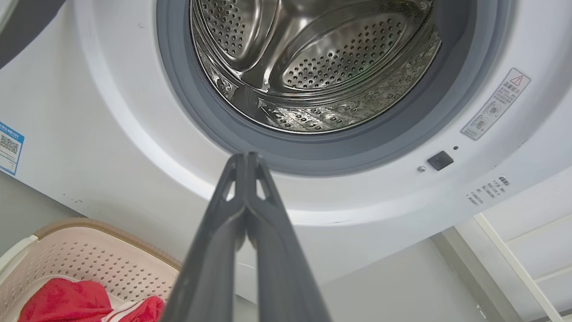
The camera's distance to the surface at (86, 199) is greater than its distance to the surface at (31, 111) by 4.2 inches.
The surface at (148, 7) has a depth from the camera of 10.9 inches.
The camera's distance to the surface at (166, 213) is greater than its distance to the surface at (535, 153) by 4.0 inches.
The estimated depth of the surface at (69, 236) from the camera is 14.1 inches.
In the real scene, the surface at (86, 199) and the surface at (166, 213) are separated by 5.4 inches, point to point.
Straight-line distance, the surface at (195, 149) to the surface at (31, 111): 8.5 inches.
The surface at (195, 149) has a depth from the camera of 15.5 inches.
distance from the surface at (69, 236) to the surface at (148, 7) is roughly 12.0 inches
